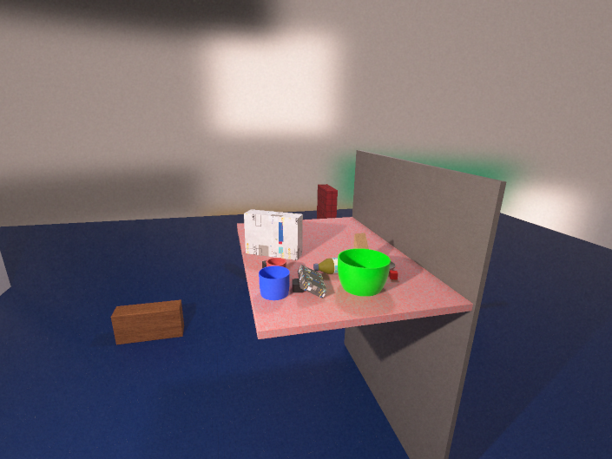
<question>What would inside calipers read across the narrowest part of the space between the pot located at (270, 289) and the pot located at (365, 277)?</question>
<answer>173 mm</answer>
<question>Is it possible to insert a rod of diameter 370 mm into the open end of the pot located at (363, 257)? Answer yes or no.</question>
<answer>no</answer>
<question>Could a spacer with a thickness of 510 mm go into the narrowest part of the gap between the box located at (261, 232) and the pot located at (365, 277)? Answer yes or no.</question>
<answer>no</answer>
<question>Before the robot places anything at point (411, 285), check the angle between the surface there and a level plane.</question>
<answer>0 degrees</answer>
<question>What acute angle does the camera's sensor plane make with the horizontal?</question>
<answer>72 degrees</answer>
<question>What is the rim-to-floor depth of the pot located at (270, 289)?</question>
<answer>76 mm</answer>
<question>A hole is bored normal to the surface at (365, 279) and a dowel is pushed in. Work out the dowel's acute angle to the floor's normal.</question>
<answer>85 degrees</answer>
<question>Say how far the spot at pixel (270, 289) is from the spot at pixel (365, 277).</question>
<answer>313 mm</answer>
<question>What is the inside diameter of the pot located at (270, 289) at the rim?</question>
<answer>101 mm</answer>
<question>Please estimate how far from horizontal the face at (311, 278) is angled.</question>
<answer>27 degrees</answer>
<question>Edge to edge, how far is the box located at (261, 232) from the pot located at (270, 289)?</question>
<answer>246 mm</answer>
